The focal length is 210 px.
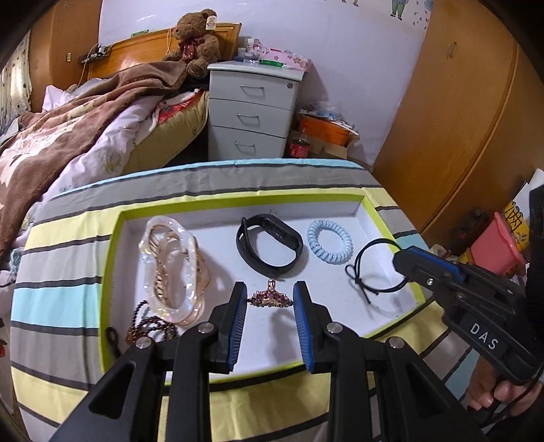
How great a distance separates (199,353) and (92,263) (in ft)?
0.594

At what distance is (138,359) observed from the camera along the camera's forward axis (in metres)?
0.052

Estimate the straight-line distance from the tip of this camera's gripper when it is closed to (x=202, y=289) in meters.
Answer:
0.055

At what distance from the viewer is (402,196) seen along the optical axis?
83.3 centimetres

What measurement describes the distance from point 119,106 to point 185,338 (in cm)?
74.3

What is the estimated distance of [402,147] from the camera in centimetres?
87.5

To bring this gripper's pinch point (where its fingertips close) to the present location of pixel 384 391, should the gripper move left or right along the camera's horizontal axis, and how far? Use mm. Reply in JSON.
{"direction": "right", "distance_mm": 41}

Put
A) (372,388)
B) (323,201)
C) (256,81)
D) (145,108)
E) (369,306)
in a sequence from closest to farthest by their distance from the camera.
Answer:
(372,388) < (369,306) < (323,201) < (145,108) < (256,81)

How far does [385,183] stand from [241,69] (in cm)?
96.2

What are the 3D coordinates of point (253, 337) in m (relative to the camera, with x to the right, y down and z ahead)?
(-0.012, 0.080, 0.148)

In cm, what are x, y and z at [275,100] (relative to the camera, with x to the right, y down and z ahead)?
(2.9, -55.3, 73.7)

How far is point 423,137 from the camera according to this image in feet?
2.188

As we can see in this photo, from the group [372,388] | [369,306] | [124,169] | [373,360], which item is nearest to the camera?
[373,360]

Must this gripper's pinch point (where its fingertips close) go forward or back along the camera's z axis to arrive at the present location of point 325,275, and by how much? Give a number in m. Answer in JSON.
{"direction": "forward", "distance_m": 0.064}

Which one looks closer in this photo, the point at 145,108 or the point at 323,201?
the point at 323,201

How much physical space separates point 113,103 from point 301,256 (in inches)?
31.44

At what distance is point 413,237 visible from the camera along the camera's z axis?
0.258 meters

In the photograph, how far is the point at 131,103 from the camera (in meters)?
0.483

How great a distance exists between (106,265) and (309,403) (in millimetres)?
192

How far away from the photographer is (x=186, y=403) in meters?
0.040

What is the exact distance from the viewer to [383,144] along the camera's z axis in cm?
114.2

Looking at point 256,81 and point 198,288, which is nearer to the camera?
point 198,288

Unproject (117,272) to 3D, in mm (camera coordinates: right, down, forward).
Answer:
(-130, 33, 143)

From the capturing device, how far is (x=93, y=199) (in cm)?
20.5

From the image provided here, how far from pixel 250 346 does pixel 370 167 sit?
1493mm

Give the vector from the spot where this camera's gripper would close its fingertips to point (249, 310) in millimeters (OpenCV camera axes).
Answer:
(-16, 27, 31)
